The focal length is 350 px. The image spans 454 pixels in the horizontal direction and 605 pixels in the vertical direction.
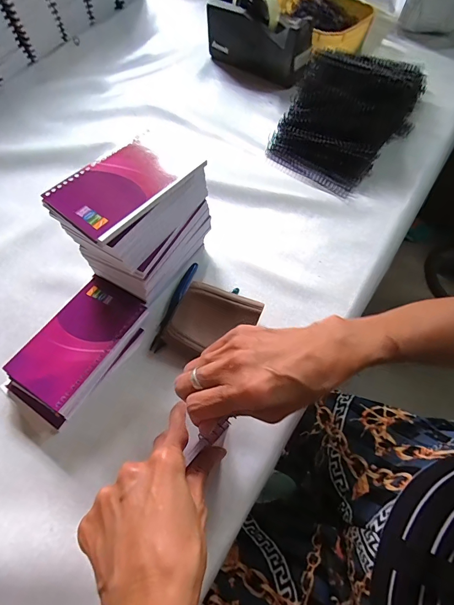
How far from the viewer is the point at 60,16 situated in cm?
74.1

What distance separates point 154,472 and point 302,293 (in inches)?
10.50

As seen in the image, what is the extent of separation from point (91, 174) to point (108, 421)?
0.782ft

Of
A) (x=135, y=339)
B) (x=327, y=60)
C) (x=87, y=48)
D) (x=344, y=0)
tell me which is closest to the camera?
(x=135, y=339)

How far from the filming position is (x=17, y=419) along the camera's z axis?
0.349 meters

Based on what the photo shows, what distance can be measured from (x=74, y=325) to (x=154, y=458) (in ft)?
0.646

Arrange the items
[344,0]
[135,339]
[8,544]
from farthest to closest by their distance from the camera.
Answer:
[344,0] → [135,339] → [8,544]

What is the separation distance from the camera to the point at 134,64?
0.731 metres

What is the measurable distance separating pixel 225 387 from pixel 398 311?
0.174 m

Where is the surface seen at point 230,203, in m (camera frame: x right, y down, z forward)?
(0.004, -0.144, 0.502)

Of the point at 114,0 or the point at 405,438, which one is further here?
the point at 114,0

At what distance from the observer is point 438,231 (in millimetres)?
1442

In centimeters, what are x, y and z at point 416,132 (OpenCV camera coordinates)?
(31.4, -28.2, 57.6)

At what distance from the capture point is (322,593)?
0.377 m

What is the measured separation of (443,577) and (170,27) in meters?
1.125

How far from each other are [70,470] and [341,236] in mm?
412

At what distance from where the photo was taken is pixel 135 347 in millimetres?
388

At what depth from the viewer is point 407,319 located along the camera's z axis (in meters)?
0.293

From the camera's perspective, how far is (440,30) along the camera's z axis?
2.530ft

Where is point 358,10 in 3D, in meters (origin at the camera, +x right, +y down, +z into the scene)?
(0.263, -0.584, 0.695)

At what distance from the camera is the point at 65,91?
685 millimetres

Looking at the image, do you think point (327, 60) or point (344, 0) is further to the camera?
point (344, 0)

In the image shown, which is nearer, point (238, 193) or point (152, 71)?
point (238, 193)
